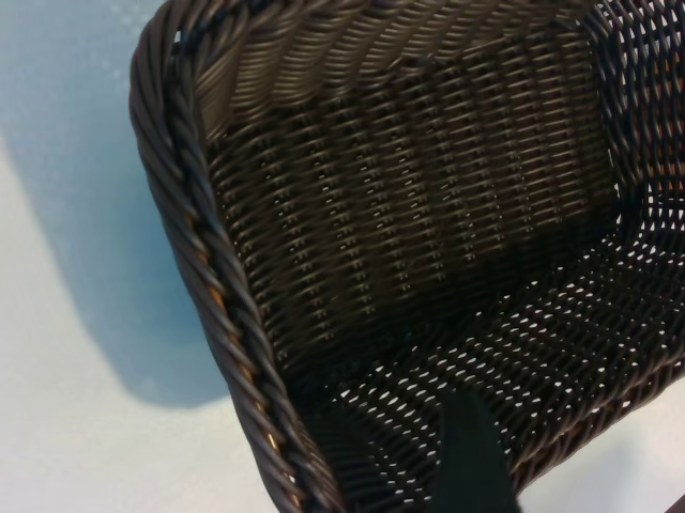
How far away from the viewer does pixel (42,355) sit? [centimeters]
16.2 cm
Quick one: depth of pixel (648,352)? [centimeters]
18.0 cm
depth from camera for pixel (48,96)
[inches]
6.0 in
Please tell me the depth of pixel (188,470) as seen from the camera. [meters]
0.188 m
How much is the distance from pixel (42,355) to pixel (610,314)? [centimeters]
18.4 cm
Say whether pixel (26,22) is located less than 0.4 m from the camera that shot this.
Yes
